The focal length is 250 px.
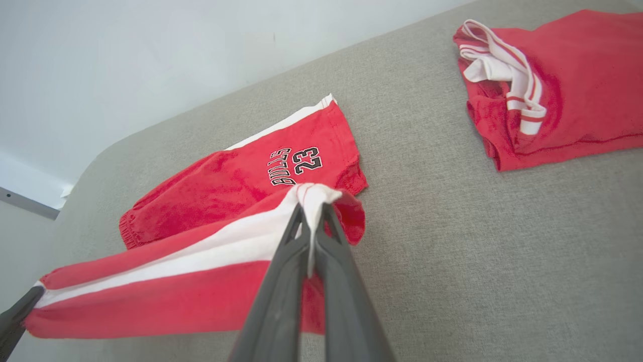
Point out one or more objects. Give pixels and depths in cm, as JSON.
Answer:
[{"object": "garment", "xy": [226, 201], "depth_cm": 28.9}]

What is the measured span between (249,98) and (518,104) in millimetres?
377

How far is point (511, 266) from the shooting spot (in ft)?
0.583

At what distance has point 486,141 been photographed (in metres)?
0.218

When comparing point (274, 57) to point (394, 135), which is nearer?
point (394, 135)

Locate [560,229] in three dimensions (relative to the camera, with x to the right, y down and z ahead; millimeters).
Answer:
(182, 23, 177)

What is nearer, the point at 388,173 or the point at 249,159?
the point at 388,173

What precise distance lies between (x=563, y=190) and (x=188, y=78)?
75.6 centimetres

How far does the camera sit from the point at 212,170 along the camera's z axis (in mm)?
306

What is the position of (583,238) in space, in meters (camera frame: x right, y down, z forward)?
(0.194, 0.029, 0.170)

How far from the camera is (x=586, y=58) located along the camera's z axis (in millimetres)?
196

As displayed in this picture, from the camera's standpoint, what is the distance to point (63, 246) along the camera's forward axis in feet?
1.341

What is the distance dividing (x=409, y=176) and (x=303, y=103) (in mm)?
193

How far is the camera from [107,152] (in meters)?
0.548

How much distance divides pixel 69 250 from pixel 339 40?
668mm

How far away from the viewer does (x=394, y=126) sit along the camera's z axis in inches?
10.58

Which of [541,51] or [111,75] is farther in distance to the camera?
[111,75]

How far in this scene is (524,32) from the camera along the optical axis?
0.253 m
